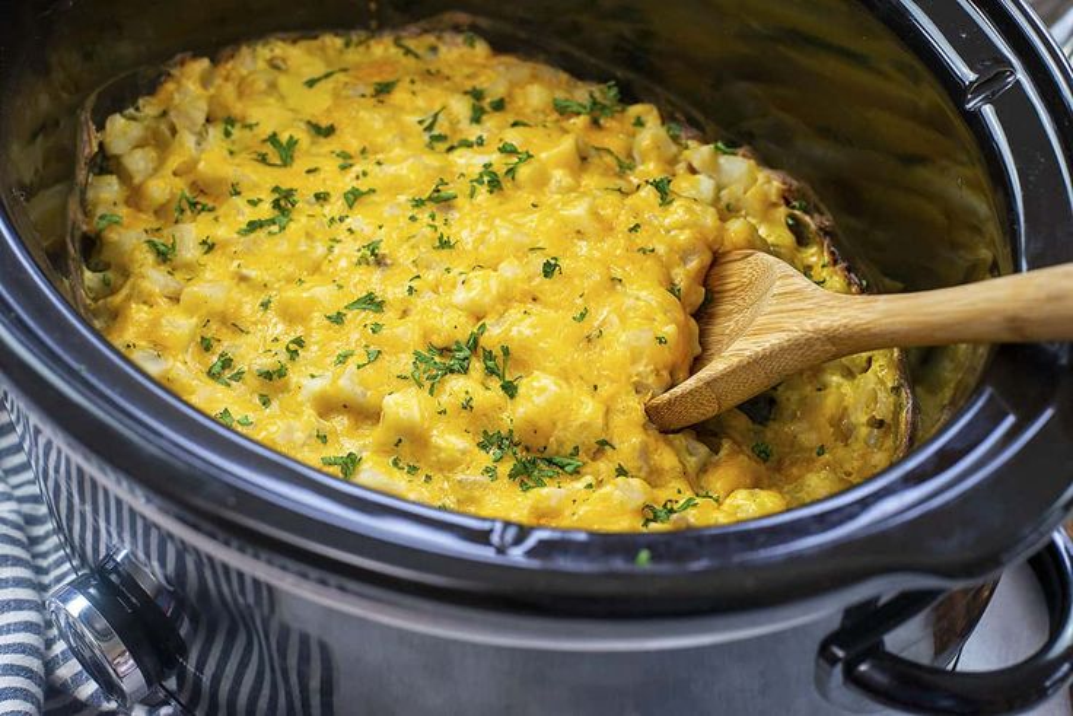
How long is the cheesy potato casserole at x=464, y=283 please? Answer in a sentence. A ruler laid along the cheesy potato casserole at x=464, y=283 would read about 25.0 cm.
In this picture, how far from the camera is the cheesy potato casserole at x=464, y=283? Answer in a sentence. The cheesy potato casserole at x=464, y=283 is at a depth of 58.1 cm.
